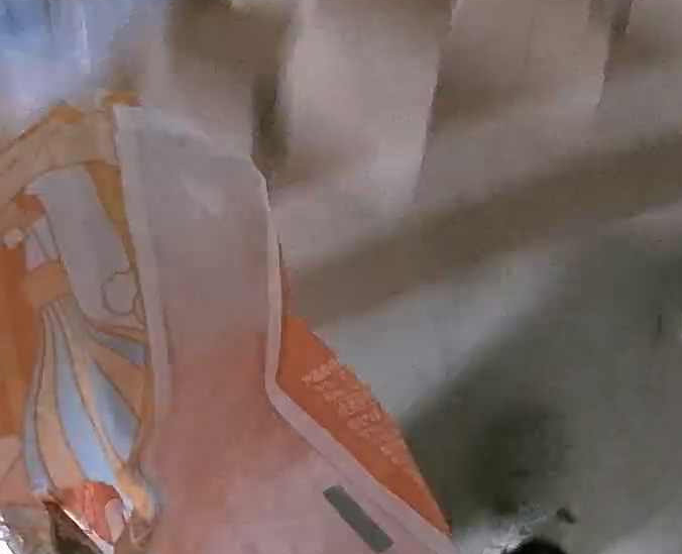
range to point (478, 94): 0.181 m
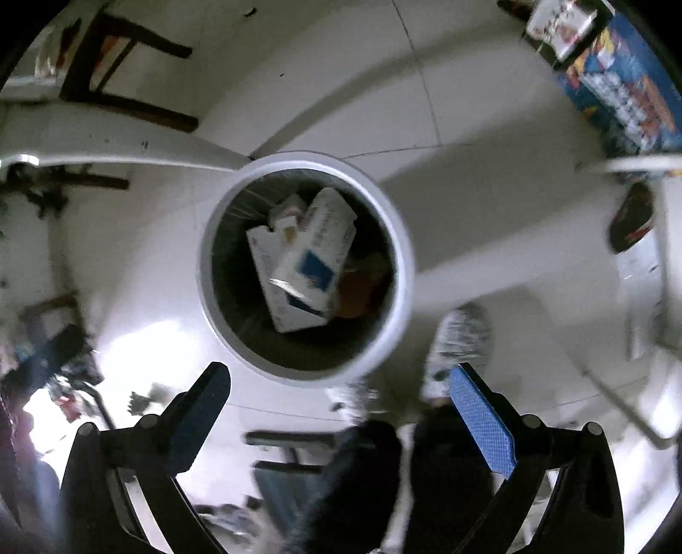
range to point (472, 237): 0.424 m
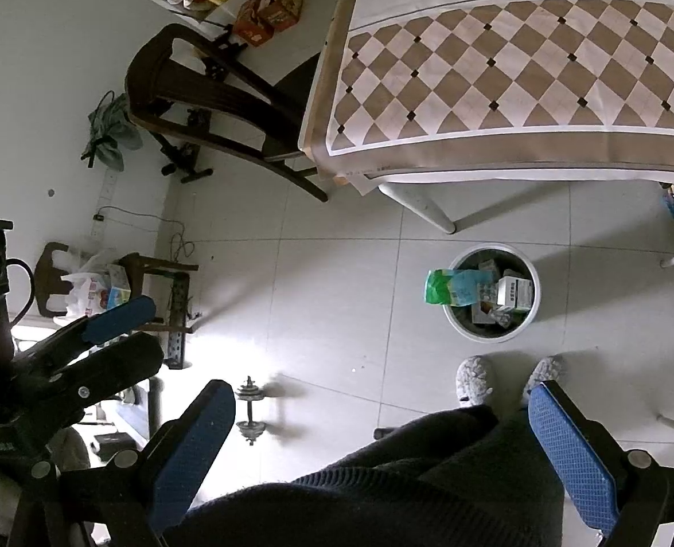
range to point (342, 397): 1.288 m
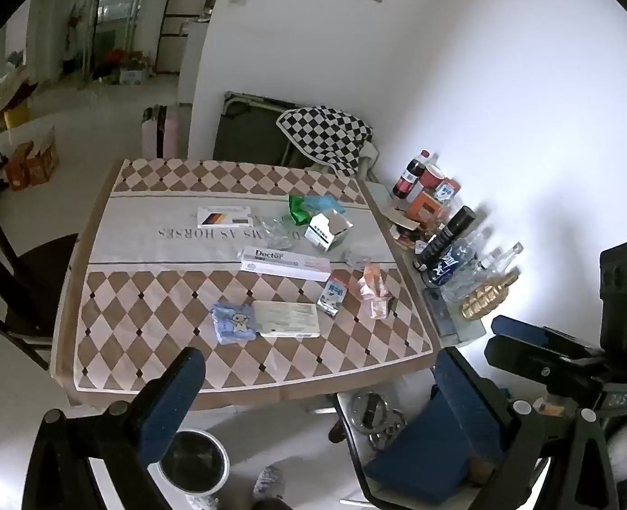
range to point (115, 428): 0.058 m
